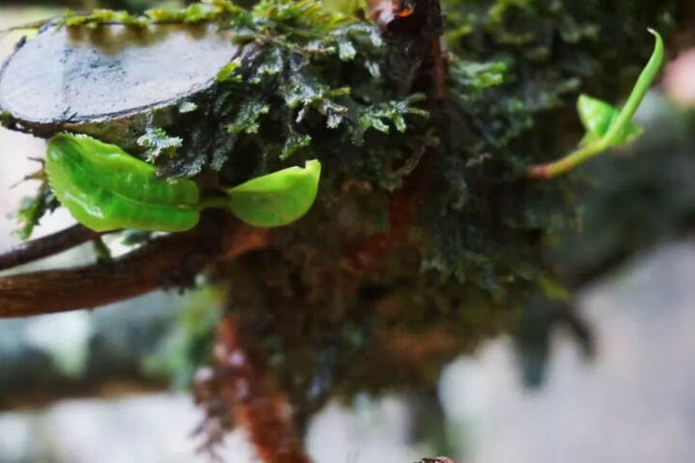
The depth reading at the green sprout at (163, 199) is 5.9 in.
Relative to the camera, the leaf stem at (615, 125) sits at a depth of 6.3 in.
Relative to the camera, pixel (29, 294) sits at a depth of 6.3 in.
